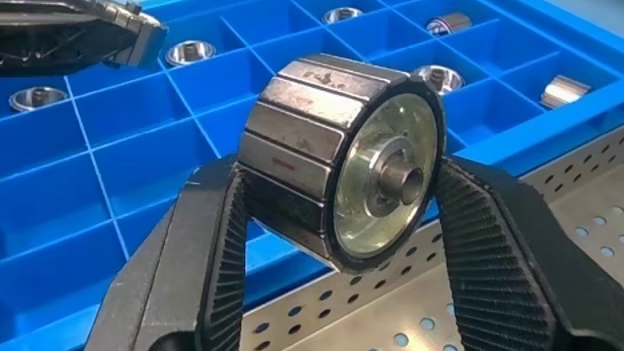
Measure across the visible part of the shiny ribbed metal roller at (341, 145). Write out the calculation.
True size: about 3.5 cm
Edge pixels: (316, 256), (361, 63)
Apparent size = sqrt((361 - 316)^2 + (256 - 63)^2) = 198 px
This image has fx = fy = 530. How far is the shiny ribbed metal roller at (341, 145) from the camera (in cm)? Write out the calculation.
Depth = focal length * true size / apparent size = 530 * 3.5 / 198 = 9.4 cm
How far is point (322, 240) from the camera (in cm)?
8.8
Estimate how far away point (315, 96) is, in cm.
9.3
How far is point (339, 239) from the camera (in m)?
0.091
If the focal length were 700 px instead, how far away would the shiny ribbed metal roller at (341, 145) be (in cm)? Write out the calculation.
Depth = focal length * true size / apparent size = 700 * 3.5 / 198 = 12.4 cm
